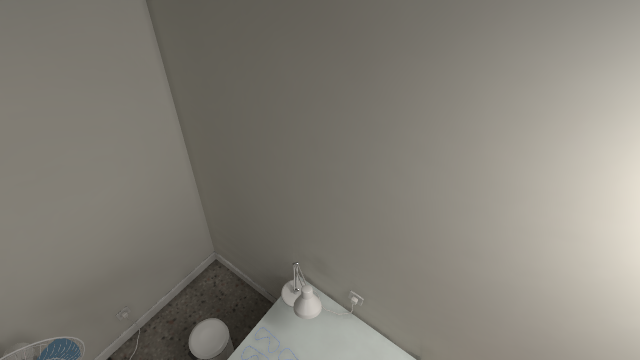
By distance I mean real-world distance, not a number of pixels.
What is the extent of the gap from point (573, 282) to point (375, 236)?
2.198 ft

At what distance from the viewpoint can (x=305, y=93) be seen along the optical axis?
116.6 centimetres

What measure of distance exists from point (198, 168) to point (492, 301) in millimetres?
1717

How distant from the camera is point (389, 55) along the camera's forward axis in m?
0.902

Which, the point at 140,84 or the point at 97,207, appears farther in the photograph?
the point at 97,207

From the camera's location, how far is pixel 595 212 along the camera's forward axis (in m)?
0.819

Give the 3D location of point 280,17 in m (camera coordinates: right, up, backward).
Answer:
(-0.125, 0.515, -1.043)

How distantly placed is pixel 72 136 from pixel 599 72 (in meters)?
1.795

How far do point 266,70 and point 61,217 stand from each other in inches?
48.03

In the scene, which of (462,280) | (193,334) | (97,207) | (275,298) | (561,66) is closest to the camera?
(561,66)

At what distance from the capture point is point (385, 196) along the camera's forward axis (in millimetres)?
1224

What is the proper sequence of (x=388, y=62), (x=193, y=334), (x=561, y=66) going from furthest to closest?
(x=193, y=334)
(x=388, y=62)
(x=561, y=66)

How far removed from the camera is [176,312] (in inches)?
100.53

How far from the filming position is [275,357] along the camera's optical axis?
171.4 cm

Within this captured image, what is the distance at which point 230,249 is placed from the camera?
8.448ft

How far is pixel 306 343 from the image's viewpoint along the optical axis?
1774 millimetres

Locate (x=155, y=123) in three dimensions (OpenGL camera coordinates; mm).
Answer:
(-867, 298, -1734)

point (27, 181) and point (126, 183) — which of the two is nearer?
point (27, 181)

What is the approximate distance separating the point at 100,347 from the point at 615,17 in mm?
2944

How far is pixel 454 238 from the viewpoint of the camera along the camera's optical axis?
1.142 m

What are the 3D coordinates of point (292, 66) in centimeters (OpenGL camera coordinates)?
(-9.4, 39.0, -113.0)

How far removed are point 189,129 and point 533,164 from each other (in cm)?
163.5

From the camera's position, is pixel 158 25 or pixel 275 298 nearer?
pixel 158 25
